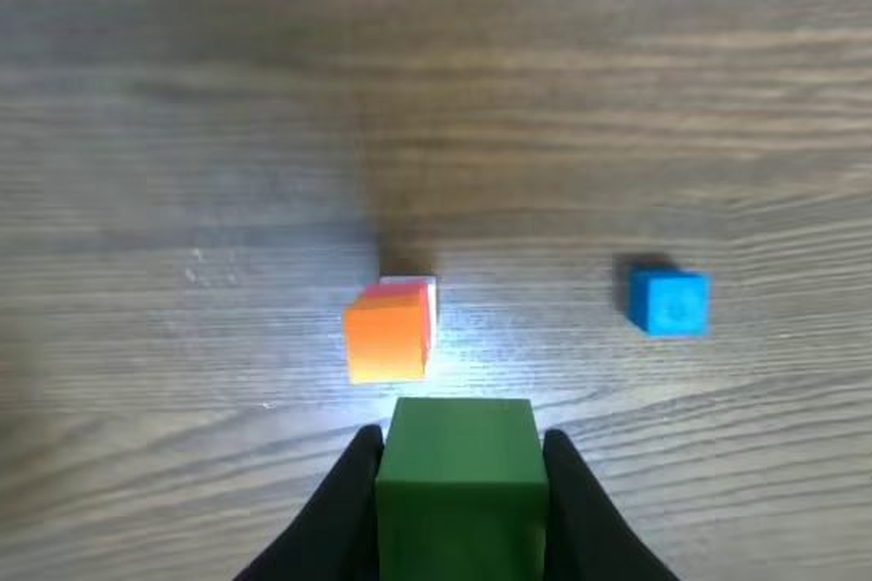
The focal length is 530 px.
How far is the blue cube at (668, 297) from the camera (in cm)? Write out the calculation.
Real span ≈ 2.9 cm
Endpoints: (667, 337), (670, 271)
Span in the image = √((670 − 667)² + (337 − 271)²) = 66 px
Distance from the camera = focal length × real span ÷ span in the image = 530 × 2.9 ÷ 66 = 23.3 cm
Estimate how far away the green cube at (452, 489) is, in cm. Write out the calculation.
Real span ≈ 2.6 cm
Endpoints: (377, 489), (548, 489)
Span in the image = 548 − 377 = 171 px
Distance from the camera = focal length × real span ÷ span in the image = 530 × 2.6 ÷ 171 = 8.1 cm
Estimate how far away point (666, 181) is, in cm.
25.1
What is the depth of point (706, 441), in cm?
27.1
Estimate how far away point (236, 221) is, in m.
0.25
